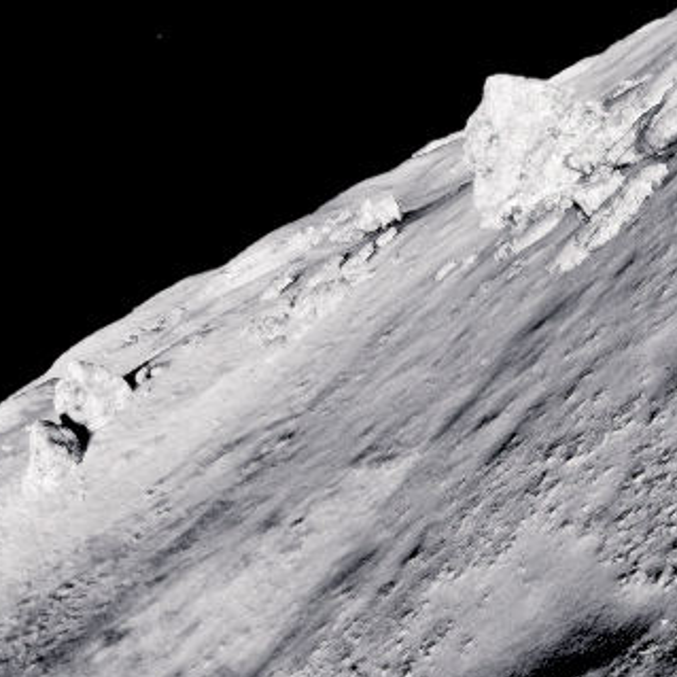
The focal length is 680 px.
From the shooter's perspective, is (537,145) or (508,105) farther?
(508,105)

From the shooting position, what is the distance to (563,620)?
4.95m

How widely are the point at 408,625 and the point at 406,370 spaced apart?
7610 millimetres

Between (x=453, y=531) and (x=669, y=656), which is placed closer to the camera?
(x=669, y=656)

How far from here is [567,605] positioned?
5024mm

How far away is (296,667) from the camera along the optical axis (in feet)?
24.9

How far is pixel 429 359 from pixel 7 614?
16.2m

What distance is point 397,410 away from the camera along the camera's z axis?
1207 cm

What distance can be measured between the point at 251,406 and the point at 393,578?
52.7 feet

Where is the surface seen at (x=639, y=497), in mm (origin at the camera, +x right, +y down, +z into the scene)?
(1960, 1010, 5228)

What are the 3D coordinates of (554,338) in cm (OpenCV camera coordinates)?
(253, -8, 890)

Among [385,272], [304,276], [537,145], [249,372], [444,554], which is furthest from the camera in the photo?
[304,276]

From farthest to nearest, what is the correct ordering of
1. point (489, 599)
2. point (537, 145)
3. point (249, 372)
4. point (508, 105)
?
point (249, 372)
point (508, 105)
point (537, 145)
point (489, 599)

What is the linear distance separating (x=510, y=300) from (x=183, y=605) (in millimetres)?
7575

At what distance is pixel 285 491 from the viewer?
13280 millimetres

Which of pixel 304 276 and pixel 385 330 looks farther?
pixel 304 276

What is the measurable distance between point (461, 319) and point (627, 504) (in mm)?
8251

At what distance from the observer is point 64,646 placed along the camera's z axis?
15.3m

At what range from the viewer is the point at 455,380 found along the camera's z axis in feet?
36.2

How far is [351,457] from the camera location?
38.9ft

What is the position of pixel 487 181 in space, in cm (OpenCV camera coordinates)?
(385, -427, 1857)

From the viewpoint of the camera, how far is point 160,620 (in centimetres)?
1256

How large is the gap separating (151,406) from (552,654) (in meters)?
26.2
